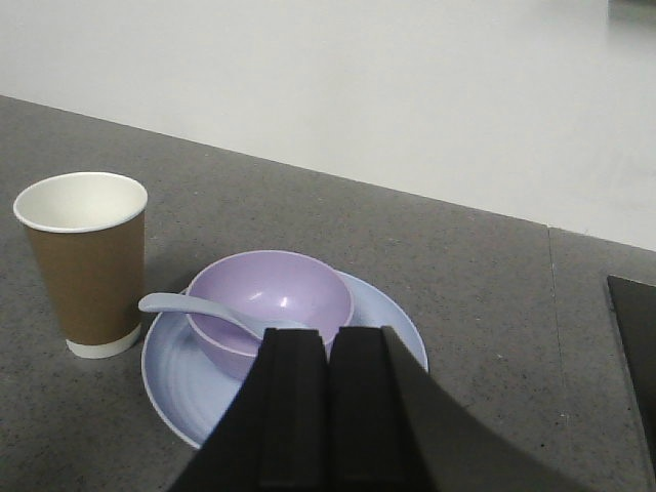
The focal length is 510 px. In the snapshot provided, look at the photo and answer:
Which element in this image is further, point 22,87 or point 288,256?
point 22,87

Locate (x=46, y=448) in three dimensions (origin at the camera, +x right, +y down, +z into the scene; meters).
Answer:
(-0.185, 0.146, 0.338)

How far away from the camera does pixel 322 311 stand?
0.442 m

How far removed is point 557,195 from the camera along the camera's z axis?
2.202 feet

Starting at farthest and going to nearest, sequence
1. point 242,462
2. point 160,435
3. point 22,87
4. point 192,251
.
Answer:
point 22,87
point 192,251
point 160,435
point 242,462

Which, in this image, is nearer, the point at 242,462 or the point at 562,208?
the point at 242,462

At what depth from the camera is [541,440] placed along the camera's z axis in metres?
0.385

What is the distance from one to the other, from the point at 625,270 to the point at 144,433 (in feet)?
1.816

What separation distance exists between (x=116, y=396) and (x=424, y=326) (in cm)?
27.0

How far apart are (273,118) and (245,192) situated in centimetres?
13.9

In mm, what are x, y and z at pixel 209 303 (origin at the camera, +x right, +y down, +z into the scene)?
(-89, 58, 385)

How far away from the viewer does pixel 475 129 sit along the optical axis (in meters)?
0.669

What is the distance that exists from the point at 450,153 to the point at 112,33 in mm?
541

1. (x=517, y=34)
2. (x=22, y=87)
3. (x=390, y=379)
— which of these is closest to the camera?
(x=390, y=379)

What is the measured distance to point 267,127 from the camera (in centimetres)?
76.9

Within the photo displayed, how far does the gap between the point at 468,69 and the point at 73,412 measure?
0.558 meters

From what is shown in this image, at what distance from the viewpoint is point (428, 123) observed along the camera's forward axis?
0.685 metres

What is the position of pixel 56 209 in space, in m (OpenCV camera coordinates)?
(-0.209, -0.013, 0.397)

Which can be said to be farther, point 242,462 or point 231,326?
point 231,326

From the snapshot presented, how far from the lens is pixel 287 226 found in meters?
0.619

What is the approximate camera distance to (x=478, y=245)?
0.626 m

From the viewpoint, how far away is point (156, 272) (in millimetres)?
516

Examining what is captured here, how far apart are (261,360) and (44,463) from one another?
1.010ft
